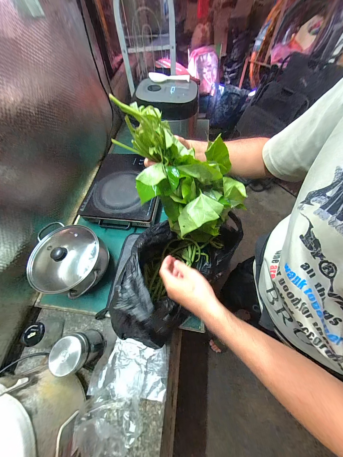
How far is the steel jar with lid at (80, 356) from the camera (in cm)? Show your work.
Endpoints: (48, 366), (103, 336)
Physical size ≈ 17.6 cm
Apparent size = sqrt((103 - 48)^2 + (366 - 336)^2) = 63 px
Focal length ≈ 160 px
Depth = focal length * physical size / apparent size = 160 * 17.6 / 63 = 44.7 cm
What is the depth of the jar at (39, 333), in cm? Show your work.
Endpoints: (22, 335), (62, 334)
Physical size ≈ 12.3 cm
Apparent size = sqrt((62 - 22)^2 + (335 - 334)^2) = 40 px
Depth = focal length * physical size / apparent size = 160 * 12.3 / 40 = 49.2 cm
